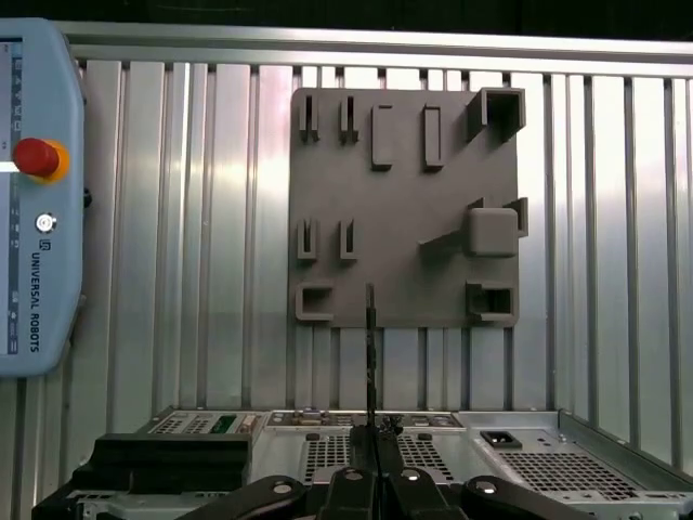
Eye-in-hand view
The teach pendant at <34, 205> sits 34.1 cm from the camera.
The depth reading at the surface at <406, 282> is 38.6 cm.
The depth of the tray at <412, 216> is 38.7 cm.
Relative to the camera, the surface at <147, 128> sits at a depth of 38.8 cm.
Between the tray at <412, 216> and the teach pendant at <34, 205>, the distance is 31.3 cm.
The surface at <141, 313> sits 38.0 cm from the camera.
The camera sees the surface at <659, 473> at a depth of 26.2 cm.
